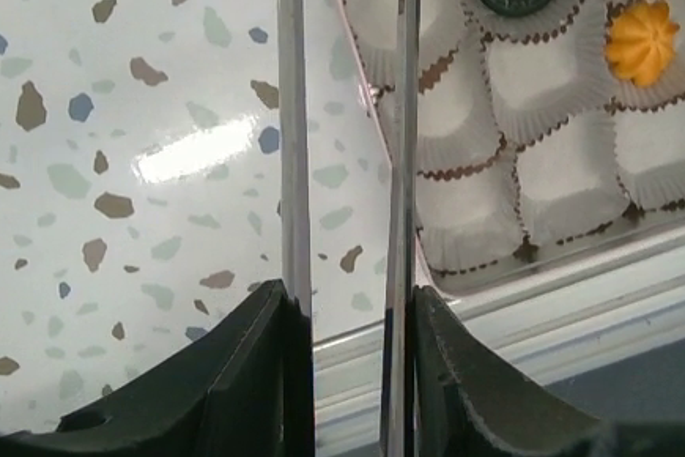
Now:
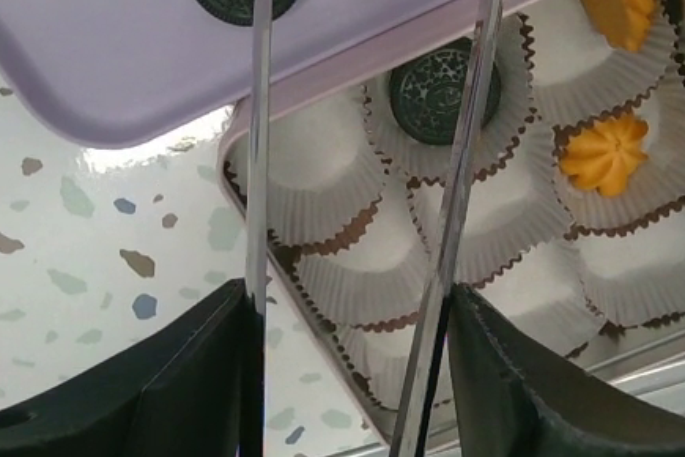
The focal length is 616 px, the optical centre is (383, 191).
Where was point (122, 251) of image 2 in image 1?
[252, 82]
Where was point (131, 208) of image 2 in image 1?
[263, 37]
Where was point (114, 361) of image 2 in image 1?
on the gripper
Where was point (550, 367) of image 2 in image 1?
on the gripper
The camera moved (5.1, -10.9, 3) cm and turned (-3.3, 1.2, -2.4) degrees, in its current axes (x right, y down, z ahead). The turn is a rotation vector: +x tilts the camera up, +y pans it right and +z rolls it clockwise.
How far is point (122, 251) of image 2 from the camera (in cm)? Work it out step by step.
Match in image 1: (252, 82)
Lens distortion: small
Without the rotation = (252, 82) rotated by (3.3, -1.2, 2.4) degrees = (242, 39)
Parallax in y = 39 - 251 = -212 px
Pixels from centre = 39 - 191 = -152 px
Depth = (focal length * move down - pixels from centre * move ahead) / parallax = (616 * (-10.9) - (-152) * 3) / (-212) = (-6714.4 - (-456)) / (-212) = -6258.4 / (-212) = 29.5 cm
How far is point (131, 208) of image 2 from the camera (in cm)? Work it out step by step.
Match in image 1: (263, 37)
Lens distortion: small
Without the rotation = (263, 37) rotated by (3.3, -1.2, 2.4) degrees = (255, -7)
Parallax in y = -7 - 208 = -215 px
Pixels from centre = -7 - 191 = -198 px
Depth = (focal length * move down - pixels from centre * move ahead) / parallax = (616 * (-10.9) - (-198) * 3) / (-215) = (-6714.4 - (-594)) / (-215) = -6120.4 / (-215) = 28.5 cm
